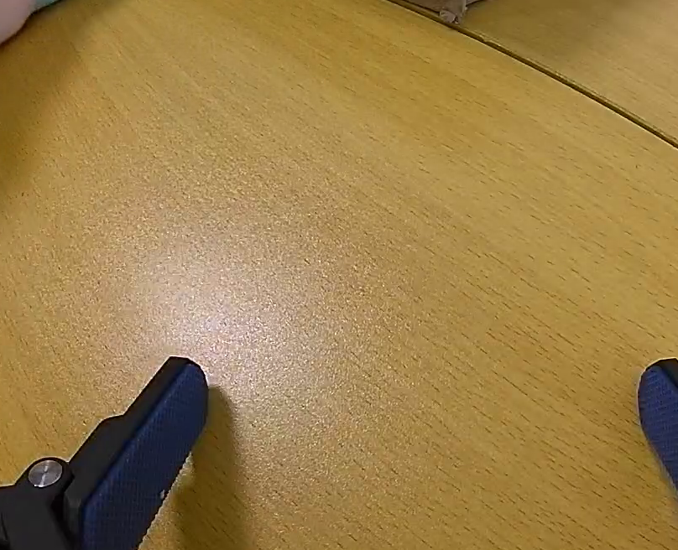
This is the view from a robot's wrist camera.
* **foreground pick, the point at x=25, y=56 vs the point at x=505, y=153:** the point at x=505, y=153
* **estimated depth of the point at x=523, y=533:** 96 millimeters
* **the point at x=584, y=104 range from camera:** 152 millimeters
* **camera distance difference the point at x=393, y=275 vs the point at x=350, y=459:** 21 millimeters
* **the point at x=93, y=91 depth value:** 193 millimeters
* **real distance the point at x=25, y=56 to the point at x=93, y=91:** 82 millimeters
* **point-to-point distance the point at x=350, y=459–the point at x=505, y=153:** 98 millimeters
